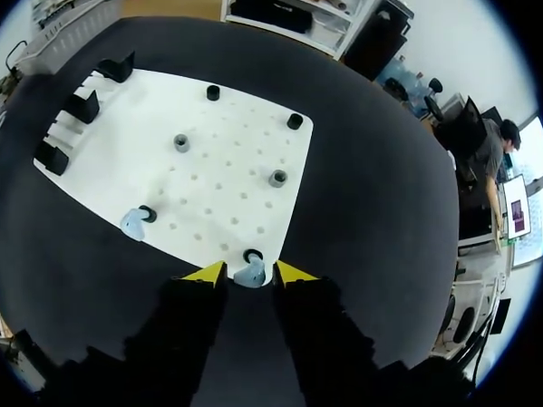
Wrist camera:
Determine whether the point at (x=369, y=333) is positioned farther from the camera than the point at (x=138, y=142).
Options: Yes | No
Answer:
Yes
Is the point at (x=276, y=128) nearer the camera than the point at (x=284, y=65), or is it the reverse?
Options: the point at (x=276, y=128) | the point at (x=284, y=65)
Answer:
the point at (x=276, y=128)
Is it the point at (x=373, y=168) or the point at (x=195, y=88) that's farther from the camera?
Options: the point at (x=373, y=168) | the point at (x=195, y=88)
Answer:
the point at (x=373, y=168)
